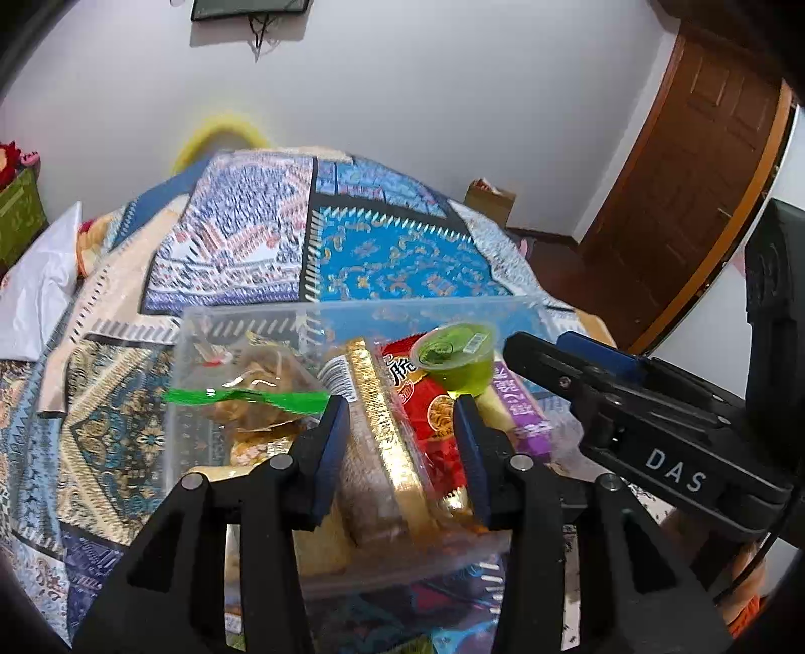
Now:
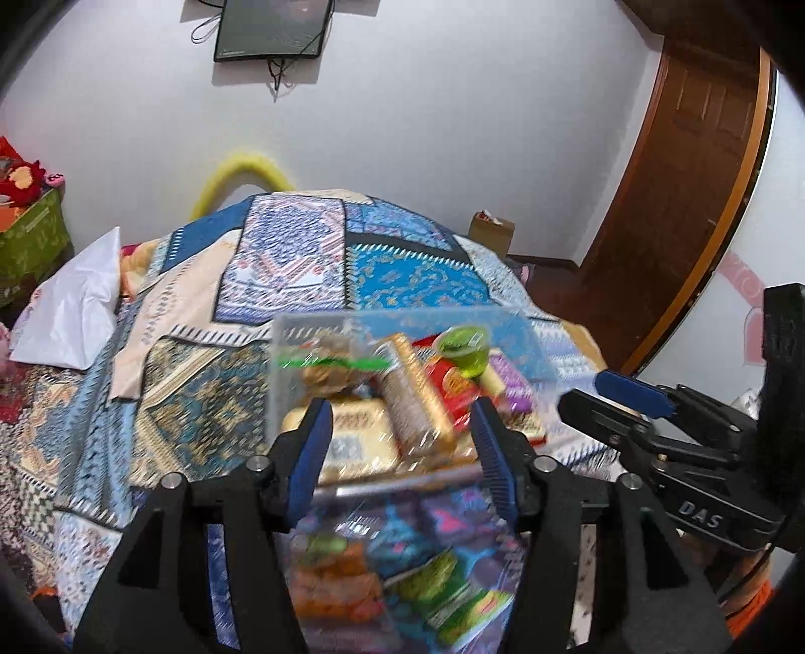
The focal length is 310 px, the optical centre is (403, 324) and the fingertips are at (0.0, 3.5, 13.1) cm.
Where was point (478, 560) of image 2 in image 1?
[465, 637]
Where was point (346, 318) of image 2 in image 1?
[299, 311]
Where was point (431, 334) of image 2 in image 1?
[414, 333]
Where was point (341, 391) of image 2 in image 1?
[271, 430]
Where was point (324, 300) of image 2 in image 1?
[276, 281]
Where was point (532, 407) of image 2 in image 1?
[551, 450]
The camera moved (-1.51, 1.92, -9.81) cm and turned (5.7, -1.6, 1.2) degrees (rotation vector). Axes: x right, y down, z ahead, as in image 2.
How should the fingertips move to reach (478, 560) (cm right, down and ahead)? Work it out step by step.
Match in image 1: (465, 637)
Lens distortion: too large to triangulate
Depth by eye ≈ 19.1 cm
Right of the camera ≈ 6.1 cm
Down from the camera ≈ 19.0 cm
Offset = (right, down, depth) - fingertips = (6.1, 19.0, 19.1) - (0.0, 3.5, 13.1) = (6.1, 15.5, 6.0) cm
Between the fingers? no
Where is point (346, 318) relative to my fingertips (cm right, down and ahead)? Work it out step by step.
Match in image 1: (299, 311)
Lens distortion: too large to triangulate
Depth by eye ≈ 28.8 cm
Right of the camera = (x - centre x) * depth / focal length = (346 - 403) * 28.8 / 310 = -5.3 cm
Down from the camera = (y - centre y) * depth / focal length = (318 - 324) * 28.8 / 310 = -0.6 cm
Offset = (right, down, depth) - fingertips = (-5.3, -0.6, 28.8) - (0.0, 3.5, 13.1) = (-5.3, -4.1, 15.7) cm
Between the fingers? no
